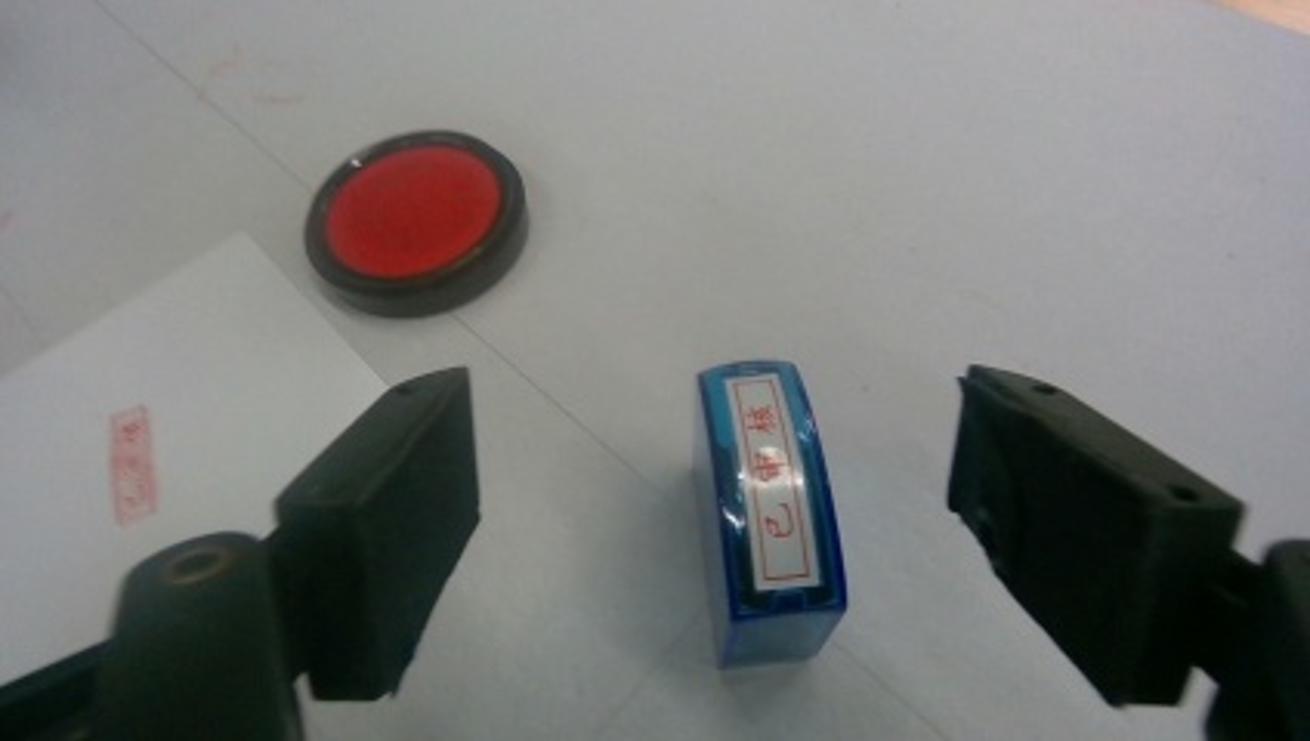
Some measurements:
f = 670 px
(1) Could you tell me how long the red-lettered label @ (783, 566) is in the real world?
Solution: Somewhere around 0.036 m.
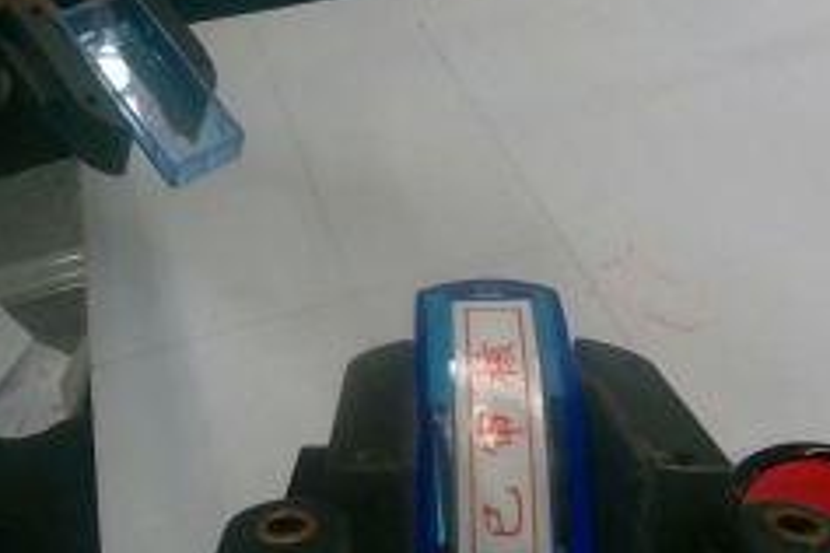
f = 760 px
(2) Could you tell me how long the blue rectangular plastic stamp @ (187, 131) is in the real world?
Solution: Somewhere around 0.055 m.
